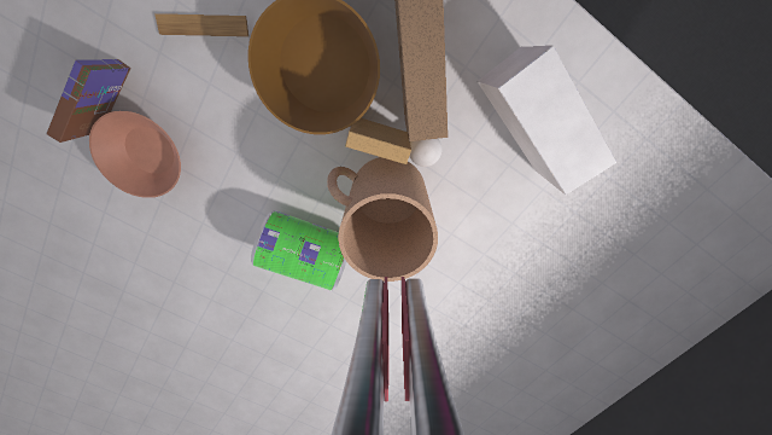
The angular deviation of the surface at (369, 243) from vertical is 0°.
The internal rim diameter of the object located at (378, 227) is 3 inches.
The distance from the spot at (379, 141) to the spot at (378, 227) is 6 inches.
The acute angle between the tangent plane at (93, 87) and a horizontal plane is 90°.
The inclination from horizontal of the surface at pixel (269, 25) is 81°.
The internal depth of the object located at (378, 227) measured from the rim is 5 inches.
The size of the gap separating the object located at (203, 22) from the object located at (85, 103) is 2 inches.
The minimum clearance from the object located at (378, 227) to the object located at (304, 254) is 1 inch.
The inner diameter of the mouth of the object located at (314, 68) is 5 inches.
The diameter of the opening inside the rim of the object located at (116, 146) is 4 inches.
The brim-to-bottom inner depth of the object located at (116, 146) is 1 inch.
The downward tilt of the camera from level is 65°.
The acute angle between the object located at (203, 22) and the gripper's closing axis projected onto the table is 3°.
